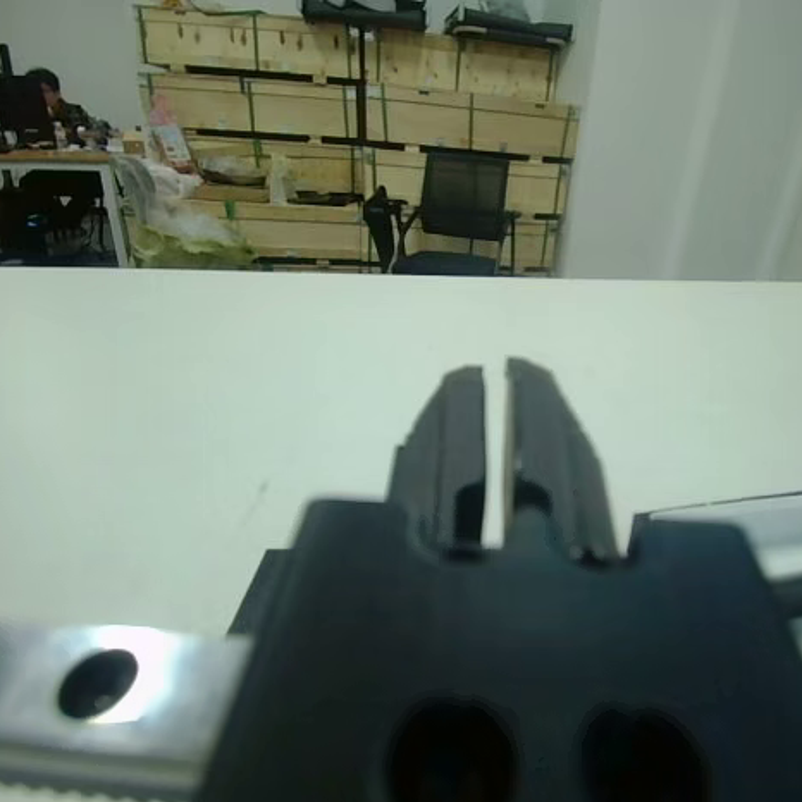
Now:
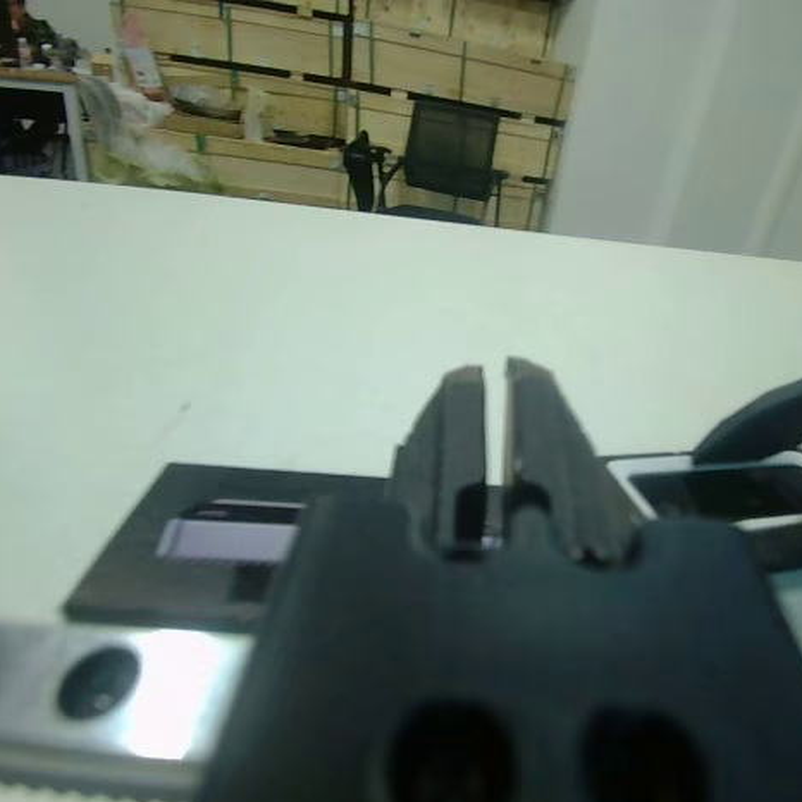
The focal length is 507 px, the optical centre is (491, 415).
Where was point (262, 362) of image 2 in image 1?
[317, 434]
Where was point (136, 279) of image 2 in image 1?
[197, 361]
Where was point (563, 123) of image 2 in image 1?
[570, 160]
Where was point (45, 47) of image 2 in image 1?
[79, 129]
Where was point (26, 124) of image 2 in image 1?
[64, 201]
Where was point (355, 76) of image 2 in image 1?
[369, 135]
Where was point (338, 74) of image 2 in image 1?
[353, 135]
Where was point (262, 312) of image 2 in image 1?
[311, 384]
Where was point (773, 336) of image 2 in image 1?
[794, 365]
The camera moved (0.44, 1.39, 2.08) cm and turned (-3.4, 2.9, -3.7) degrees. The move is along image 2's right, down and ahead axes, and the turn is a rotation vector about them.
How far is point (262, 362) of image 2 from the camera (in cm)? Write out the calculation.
In image 1: (317, 434)
Lens distortion: small
Corrected for the turn = (317, 434) rotated by (3.4, -2.9, 3.7) degrees = (288, 392)
Parallax in y = 392 - 362 = 30 px
Pixels from centre = 392 - 415 = -23 px
Depth = (focal length * move down - pixels from centre * move ahead) / parallax = (507 * 1.39 - (-23) * 2.08) / 30 = (704.73 - (-47.84)) / 30 = 752.57 / 30 = 25.1 cm
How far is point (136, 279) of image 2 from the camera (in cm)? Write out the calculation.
In image 1: (197, 361)
Lens distortion: small
Corrected for the turn = (197, 361) rotated by (3.4, -2.9, 3.7) degrees = (164, 308)
Parallax in y = 308 - 279 = 29 px
Pixels from centre = 308 - 415 = -107 px
Depth = (focal length * move down - pixels from centre * move ahead) / parallax = (507 * 1.39 - (-107) * 2.08) / 29 = (704.73 - (-222.56)) / 29 = 927.29 / 29 = 32.0 cm
